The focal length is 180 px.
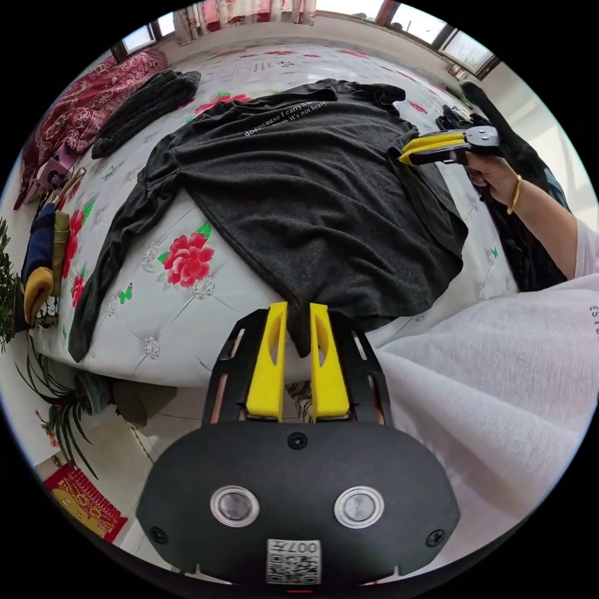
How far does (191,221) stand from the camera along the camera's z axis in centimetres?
22.4

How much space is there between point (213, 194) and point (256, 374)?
27.7cm

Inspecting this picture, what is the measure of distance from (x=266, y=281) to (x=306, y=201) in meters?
0.130

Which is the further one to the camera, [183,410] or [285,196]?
[183,410]

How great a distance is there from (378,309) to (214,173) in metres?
0.336

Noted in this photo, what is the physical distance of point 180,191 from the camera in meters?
0.222

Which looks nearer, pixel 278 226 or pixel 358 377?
pixel 358 377

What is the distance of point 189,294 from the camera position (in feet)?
0.709

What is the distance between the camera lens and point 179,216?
0.223 m

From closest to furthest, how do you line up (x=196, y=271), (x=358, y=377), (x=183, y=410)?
(x=358, y=377), (x=196, y=271), (x=183, y=410)

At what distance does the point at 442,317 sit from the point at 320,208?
0.875 ft

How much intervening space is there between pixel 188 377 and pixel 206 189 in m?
0.290

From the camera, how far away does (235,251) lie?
22.8 cm

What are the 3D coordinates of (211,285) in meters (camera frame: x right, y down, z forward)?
(-0.123, -0.026, 0.220)

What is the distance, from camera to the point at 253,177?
0.724ft

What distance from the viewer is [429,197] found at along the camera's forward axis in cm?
24.6

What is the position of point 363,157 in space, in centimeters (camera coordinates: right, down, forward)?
(11.2, -26.5, 23.8)

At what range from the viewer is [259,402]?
62mm

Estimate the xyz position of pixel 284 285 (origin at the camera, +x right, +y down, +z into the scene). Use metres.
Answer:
(-0.022, -0.024, 0.220)

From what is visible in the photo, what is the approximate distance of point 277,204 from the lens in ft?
0.743

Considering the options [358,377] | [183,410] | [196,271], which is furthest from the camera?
[183,410]

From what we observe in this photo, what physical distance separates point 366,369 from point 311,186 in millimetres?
251

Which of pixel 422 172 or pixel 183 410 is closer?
pixel 422 172
